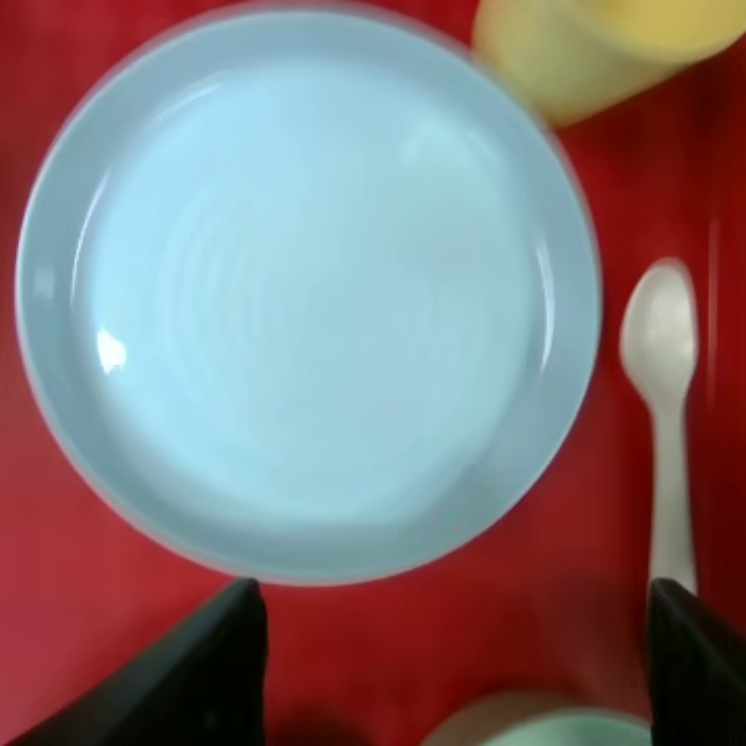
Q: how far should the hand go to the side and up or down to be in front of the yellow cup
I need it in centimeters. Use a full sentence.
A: Before approaching the yellow cup, the arm must first move 3.3 centimeters to the right and 7.1 centimeters up.
